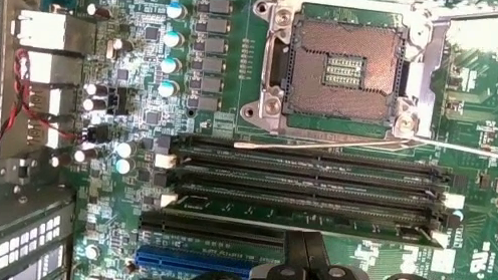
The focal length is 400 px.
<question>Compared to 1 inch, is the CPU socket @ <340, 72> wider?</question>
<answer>Yes</answer>
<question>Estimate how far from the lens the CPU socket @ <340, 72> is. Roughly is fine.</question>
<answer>Approx. 21 centimeters</answer>
